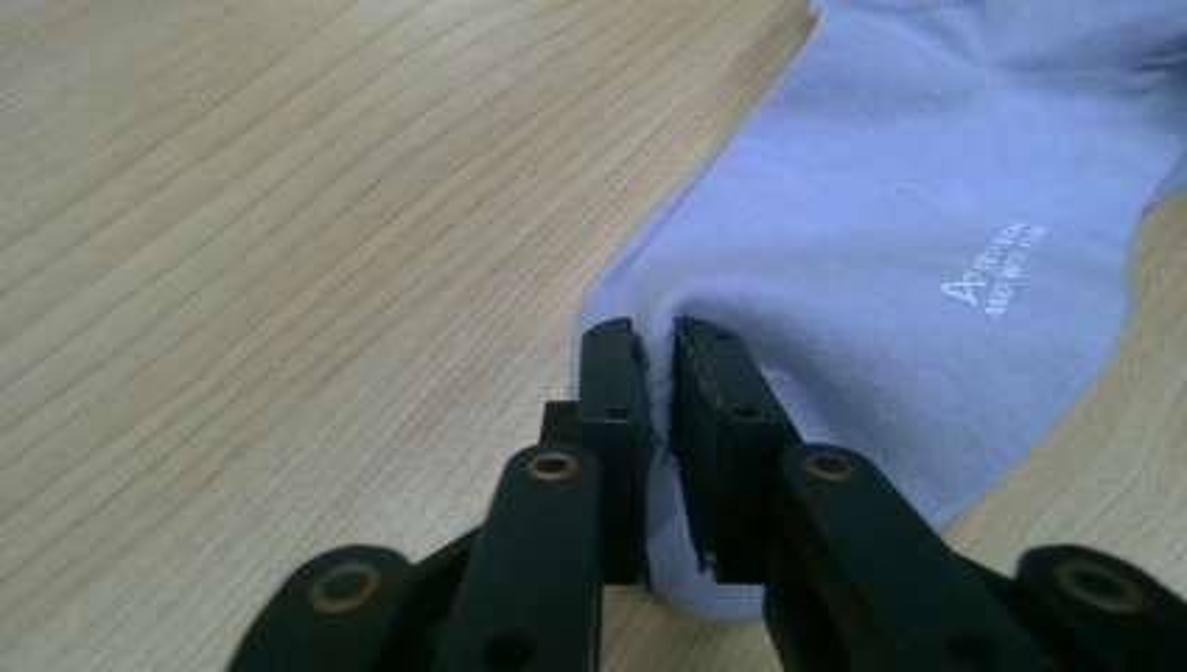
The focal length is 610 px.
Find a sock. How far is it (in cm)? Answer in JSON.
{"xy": [897, 231], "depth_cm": 11.3}
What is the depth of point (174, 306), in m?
0.13
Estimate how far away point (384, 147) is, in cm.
14.5
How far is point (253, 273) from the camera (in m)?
0.13
